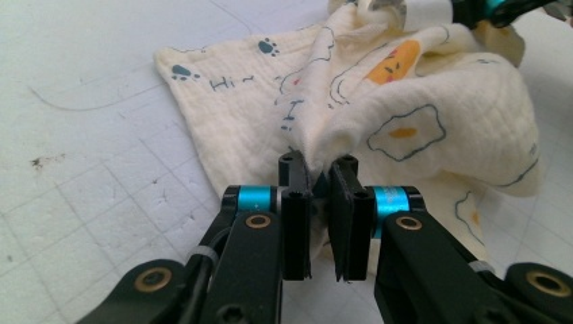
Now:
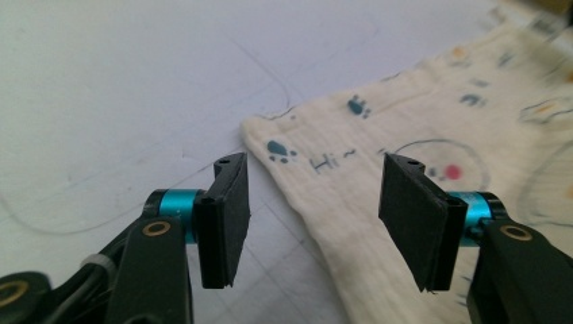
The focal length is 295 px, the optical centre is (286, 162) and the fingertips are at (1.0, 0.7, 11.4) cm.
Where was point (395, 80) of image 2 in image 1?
[307, 30]
